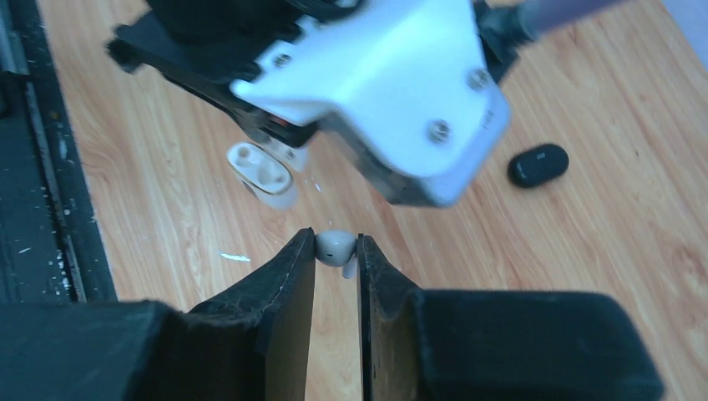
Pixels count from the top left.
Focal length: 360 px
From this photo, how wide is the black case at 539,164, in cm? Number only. 3.8
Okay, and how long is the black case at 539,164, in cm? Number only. 6.5
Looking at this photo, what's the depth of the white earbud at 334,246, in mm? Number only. 141
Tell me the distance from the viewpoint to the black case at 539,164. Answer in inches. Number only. 14.4
